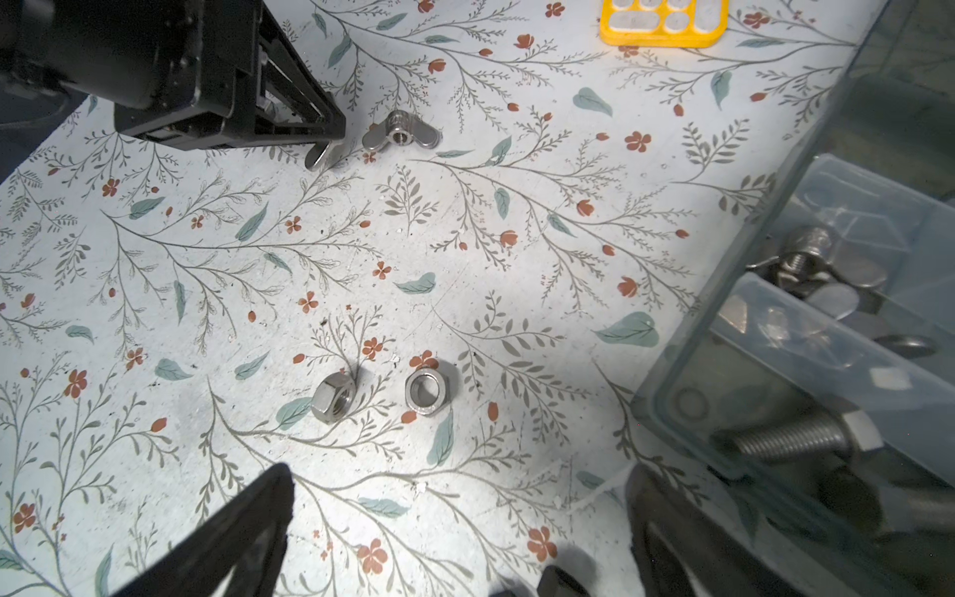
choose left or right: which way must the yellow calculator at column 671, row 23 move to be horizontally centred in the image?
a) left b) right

a)

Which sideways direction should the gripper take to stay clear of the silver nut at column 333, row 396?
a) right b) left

a)

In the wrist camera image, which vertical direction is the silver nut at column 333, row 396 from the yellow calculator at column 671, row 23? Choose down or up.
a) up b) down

b)

